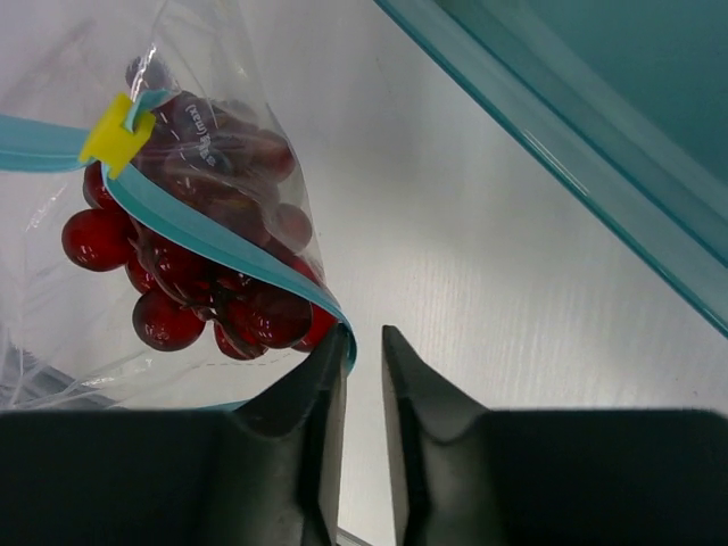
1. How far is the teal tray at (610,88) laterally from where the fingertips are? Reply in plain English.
My estimate is 4.3 inches to the right.
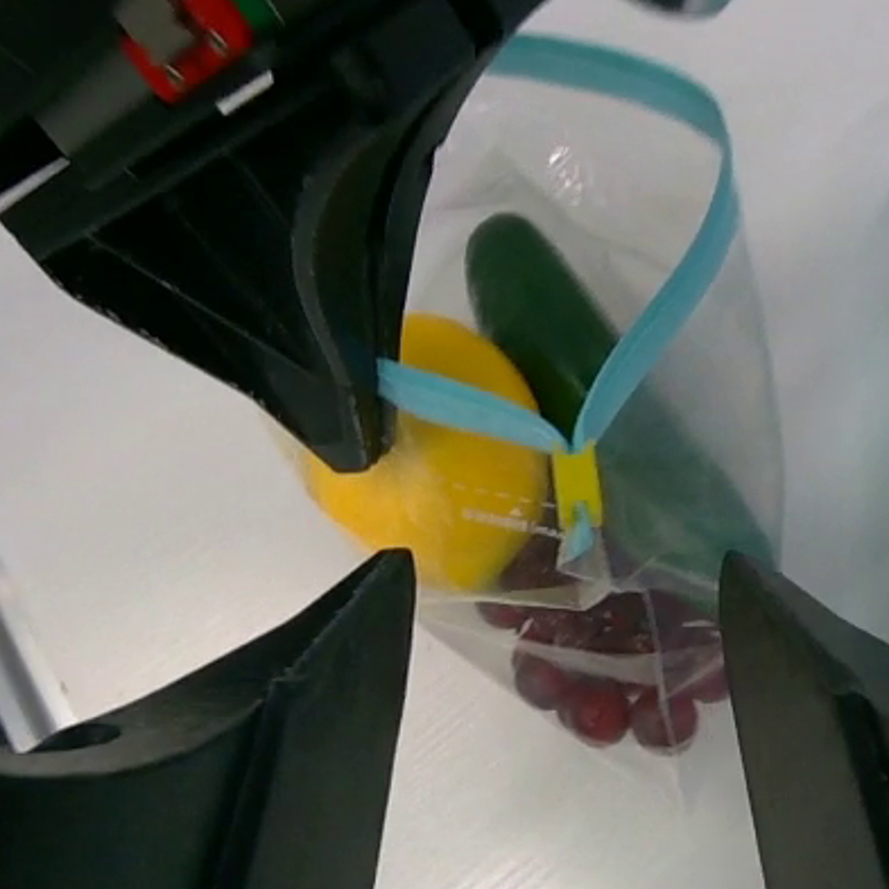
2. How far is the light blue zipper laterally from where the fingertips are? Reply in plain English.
My estimate is 1.4 inches to the left.
